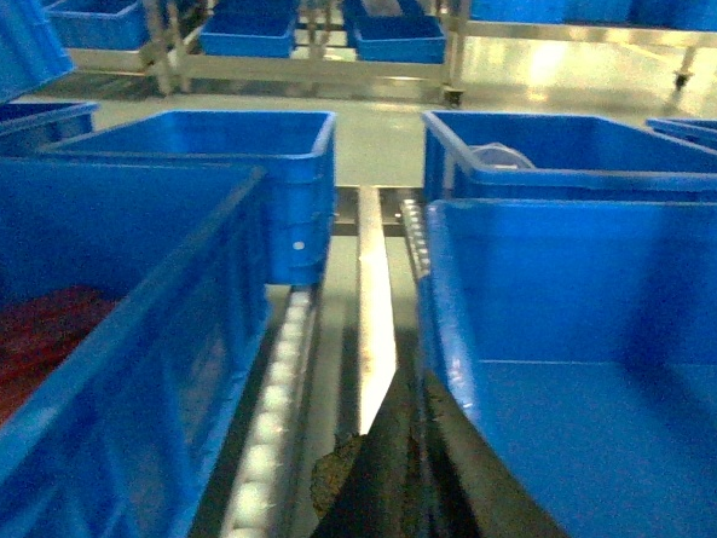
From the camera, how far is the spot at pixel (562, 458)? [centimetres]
The camera is 37.0 centimetres from the spot at pixel (562, 458).
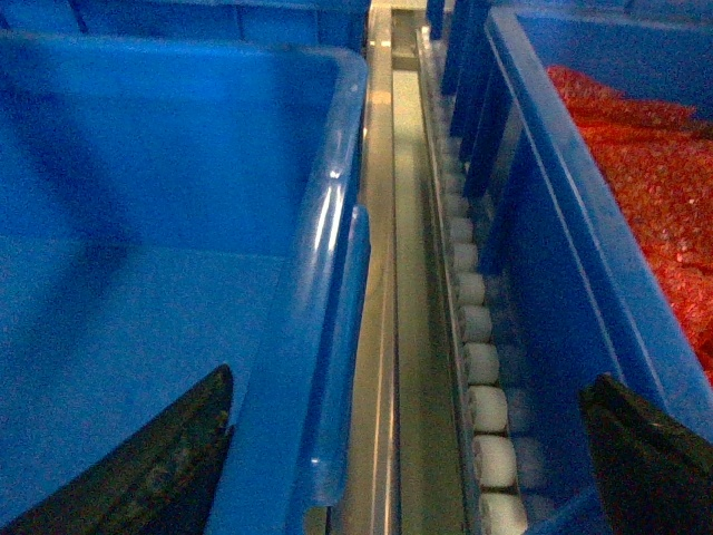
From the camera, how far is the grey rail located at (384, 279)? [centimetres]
The camera is 33.3 centimetres from the grey rail located at (384, 279).
